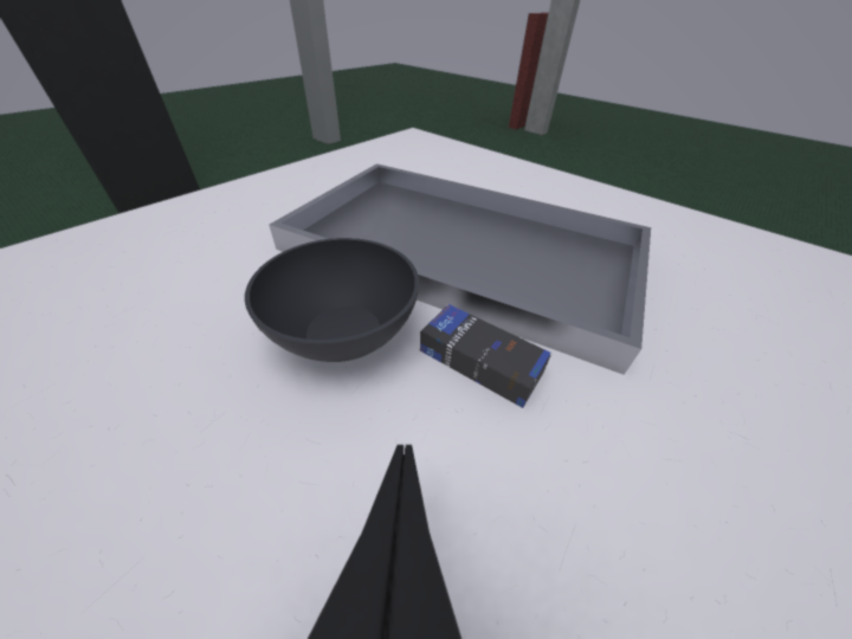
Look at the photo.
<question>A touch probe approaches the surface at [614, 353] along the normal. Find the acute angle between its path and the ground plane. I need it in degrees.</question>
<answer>~0°</answer>
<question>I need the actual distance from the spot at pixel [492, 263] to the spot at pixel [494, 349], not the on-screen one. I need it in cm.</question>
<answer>~13.9 cm</answer>
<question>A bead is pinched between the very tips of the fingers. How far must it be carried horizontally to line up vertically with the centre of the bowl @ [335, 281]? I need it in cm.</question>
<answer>~14.6 cm</answer>
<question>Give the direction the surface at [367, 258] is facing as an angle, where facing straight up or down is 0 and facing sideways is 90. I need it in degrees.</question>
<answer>~70°</answer>
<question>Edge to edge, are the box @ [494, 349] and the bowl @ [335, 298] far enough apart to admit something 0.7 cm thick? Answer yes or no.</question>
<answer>yes</answer>
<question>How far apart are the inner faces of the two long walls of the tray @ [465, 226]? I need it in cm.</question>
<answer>~19.0 cm</answer>
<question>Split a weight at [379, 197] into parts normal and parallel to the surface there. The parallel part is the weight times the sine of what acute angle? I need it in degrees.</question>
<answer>~0°</answer>
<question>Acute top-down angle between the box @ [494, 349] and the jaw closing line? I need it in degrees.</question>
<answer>~36°</answer>
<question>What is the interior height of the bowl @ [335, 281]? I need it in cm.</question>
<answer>~5.1 cm</answer>
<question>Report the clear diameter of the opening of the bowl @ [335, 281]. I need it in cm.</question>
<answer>~11.9 cm</answer>
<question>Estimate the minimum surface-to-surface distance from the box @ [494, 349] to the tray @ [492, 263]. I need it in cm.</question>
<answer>~1.6 cm</answer>
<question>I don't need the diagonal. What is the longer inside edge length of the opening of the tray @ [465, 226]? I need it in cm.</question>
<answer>~34.6 cm</answer>
